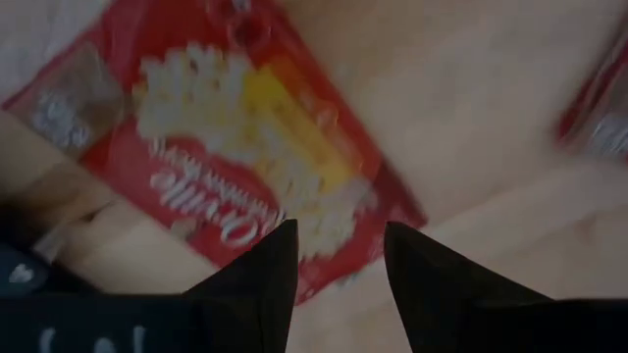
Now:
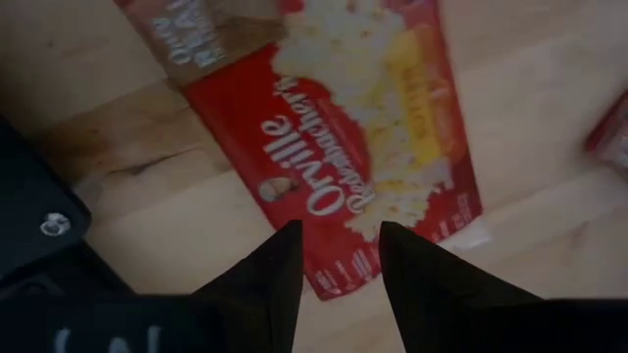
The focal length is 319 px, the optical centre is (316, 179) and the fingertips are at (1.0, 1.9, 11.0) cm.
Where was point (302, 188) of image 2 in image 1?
[211, 225]
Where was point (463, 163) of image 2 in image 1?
[383, 178]
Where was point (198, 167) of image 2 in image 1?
[129, 212]
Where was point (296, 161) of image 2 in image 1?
[195, 203]
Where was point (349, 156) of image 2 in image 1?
[247, 191]
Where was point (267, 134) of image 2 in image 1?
[158, 187]
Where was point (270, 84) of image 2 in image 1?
[143, 147]
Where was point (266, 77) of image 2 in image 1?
[138, 143]
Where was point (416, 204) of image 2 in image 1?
[340, 224]
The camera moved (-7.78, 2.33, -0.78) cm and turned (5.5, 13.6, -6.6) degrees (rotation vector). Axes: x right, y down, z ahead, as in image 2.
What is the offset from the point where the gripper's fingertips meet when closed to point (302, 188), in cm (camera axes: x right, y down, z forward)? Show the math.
Same point in image 1: (211, 225)
Lens distortion: small
Corrected for the turn = (211, 225) rotated by (-5.5, -13.6, 6.6) degrees = (108, 245)
Shift in x = 108 − 302 = -194 px
Pixels from centre = 108 − 316 = -208 px
Depth = (focal length × move right − pixels from centre × move ahead) ÷ shift = (319 × (-7.78) − (-208) × (-0.78)) ÷ (-194) = (-2481.82 − 162.24) ÷ (-194) = -2644.06 ÷ (-194) = 13.6 cm
Right of the camera = (x − centre x) × depth ÷ focal length = (302 − 316) × 13.6 ÷ 319 = -0.6 cm
Down from the camera = (y − centre y) × depth ÷ focal length = (188 − 179) × 13.6 ÷ 319 = 0.4 cm
From the fingertips = (right, down, depth) − fingertips = (-0.6, 0.4, 13.6) − (1.0, 1.9, 11.0) = (-1.6, -1.5, 2.6) cm
Between the fingers? no
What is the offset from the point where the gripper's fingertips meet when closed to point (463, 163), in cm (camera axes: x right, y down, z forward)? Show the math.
Same point in image 1: (383, 178)
Lens distortion: small
Corrected for the turn = (383, 178) rotated by (-5.5, -13.6, 6.6) degrees = (304, 212)
Shift in x = 304 − 463 = -159 px
Pixels from centre = 304 − 316 = -12 px
Depth = (focal length × move right − pixels from centre × move ahead) ÷ shift = (319 × (-7.78) − (-12) × (-0.78)) ÷ (-159) = (-2481.82 − 9.36) ÷ (-159) = -2491.18 ÷ (-159) = 15.7 cm
Right of the camera = (x − centre x) × depth ÷ focal length = (463 − 316) × 15.7 ÷ 319 = 7.2 cm
Down from the camera = (y − centre y) × depth ÷ focal length = (163 − 179) × 15.7 ÷ 319 = -0.8 cm
From the fingertips = (right, down, depth) − fingertips = (7.2, -0.8, 15.7) − (1.0, 1.9, 11.0) = (6.2, -2.7, 4.7) cm
Between the fingers? no
